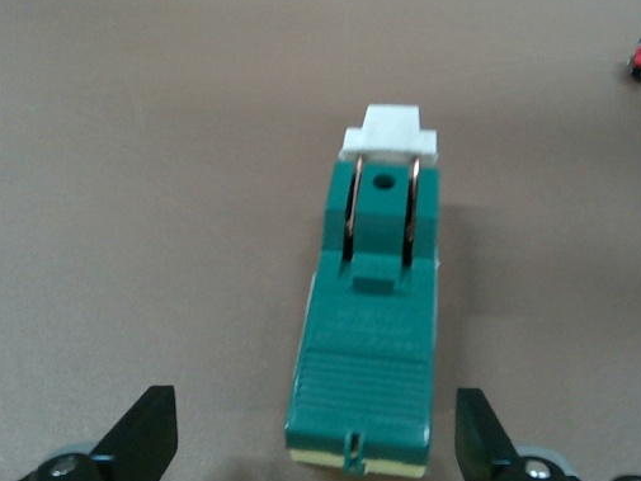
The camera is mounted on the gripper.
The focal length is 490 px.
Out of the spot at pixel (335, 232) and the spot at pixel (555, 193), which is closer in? the spot at pixel (335, 232)
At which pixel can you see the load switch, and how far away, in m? (375, 328), 0.162 m
